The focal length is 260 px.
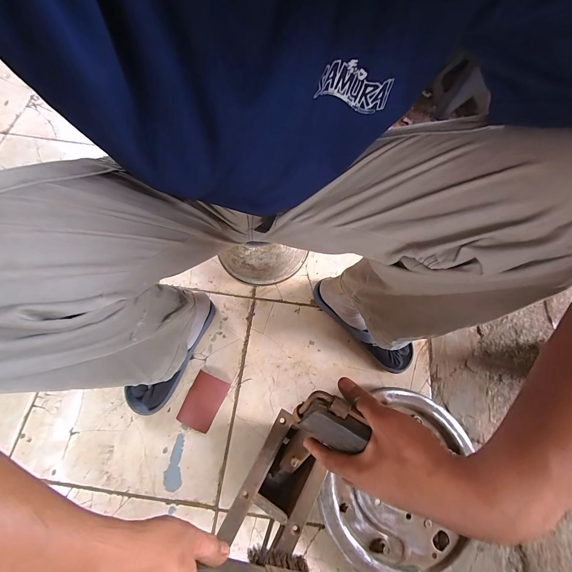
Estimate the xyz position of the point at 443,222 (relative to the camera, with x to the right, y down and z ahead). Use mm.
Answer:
(139, -56, 234)

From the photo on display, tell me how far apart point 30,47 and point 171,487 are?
61.0 centimetres

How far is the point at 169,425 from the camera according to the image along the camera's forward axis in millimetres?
521

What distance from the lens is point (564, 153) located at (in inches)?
6.72

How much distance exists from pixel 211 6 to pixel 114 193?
7.28 inches

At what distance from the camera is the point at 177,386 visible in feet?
1.791

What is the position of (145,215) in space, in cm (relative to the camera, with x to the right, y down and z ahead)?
(-15.7, -7.9, 29.4)

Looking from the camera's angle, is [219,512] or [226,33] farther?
[219,512]

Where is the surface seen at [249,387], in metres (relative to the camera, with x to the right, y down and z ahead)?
(-0.077, 0.211, 0.551)

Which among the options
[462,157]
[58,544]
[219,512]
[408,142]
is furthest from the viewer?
[219,512]

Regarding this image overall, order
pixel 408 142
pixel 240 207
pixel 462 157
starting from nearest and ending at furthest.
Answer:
pixel 462 157
pixel 408 142
pixel 240 207

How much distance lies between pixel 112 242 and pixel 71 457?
49.4 centimetres

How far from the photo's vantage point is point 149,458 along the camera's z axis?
1.637 feet

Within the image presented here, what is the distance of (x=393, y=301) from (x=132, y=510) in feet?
1.885

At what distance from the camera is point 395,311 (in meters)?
0.395

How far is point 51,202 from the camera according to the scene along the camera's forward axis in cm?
21.7

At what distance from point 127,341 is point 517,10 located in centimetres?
41.4

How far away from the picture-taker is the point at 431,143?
242mm

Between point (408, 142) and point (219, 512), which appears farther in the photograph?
point (219, 512)

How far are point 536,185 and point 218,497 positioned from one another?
62.0 centimetres

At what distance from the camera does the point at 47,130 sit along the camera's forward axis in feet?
2.565

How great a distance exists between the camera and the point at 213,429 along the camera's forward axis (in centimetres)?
52.3

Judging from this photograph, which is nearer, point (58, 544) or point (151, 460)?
point (58, 544)
